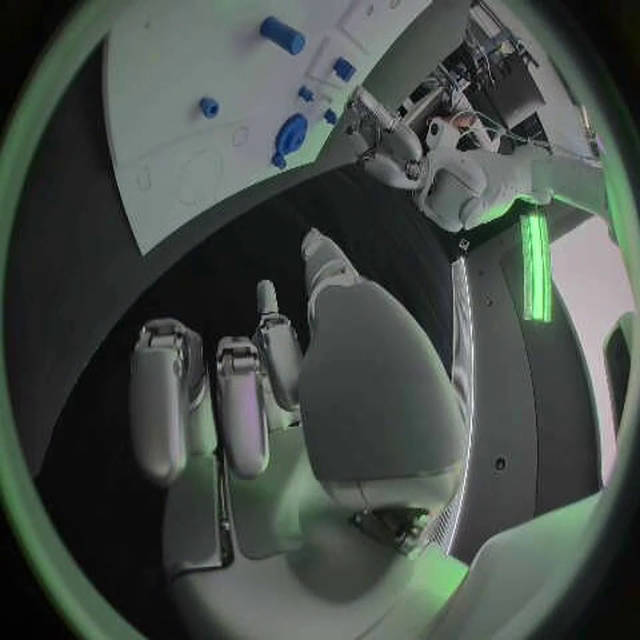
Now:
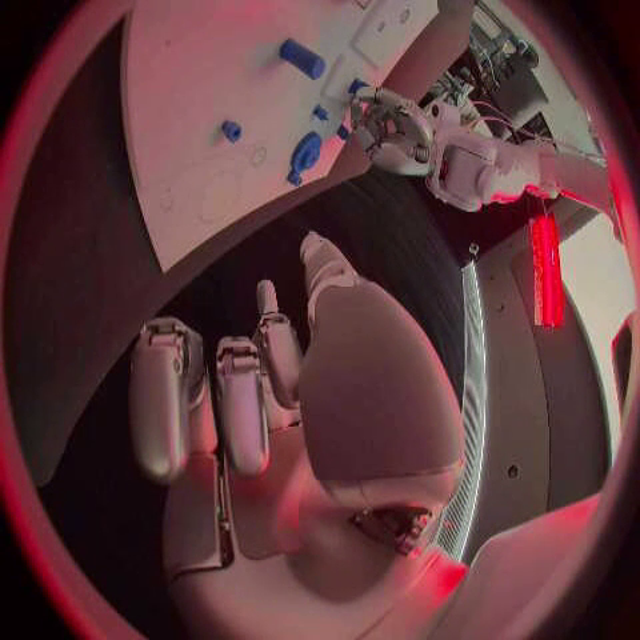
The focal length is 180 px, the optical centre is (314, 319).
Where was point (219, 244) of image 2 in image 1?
[201, 228]
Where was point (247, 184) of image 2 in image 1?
[228, 165]
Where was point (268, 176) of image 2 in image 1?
[251, 158]
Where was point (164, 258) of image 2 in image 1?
[143, 240]
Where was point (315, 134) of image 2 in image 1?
[300, 115]
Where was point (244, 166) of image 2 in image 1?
[225, 145]
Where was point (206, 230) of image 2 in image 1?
[185, 212]
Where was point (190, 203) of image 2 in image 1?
[168, 183]
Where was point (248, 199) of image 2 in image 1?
[230, 181]
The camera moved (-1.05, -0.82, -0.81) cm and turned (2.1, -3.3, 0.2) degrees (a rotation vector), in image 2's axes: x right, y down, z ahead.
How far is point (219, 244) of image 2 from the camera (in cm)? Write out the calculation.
Match in image 1: (201, 228)
Lens distortion: too large to triangulate
Depth ~ 26.1 cm
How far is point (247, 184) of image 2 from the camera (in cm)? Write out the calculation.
Match in image 1: (228, 165)
Lens distortion: too large to triangulate
Depth ~ 20.2 cm
